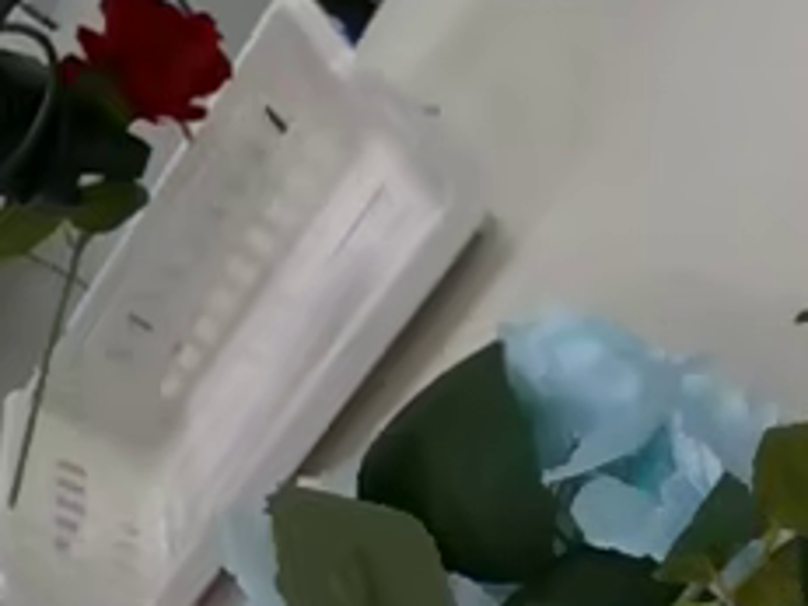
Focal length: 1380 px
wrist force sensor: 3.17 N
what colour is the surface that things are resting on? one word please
white
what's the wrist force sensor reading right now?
3.17 N
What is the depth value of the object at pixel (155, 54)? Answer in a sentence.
The depth is 74.4 centimetres.
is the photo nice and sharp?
no, it's quite blurry and lacks fine detail.
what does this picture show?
a long white plastic container or device lies on a pale surface, with a red flower at the top left and light blue flowers with green leaves at the bottom right.
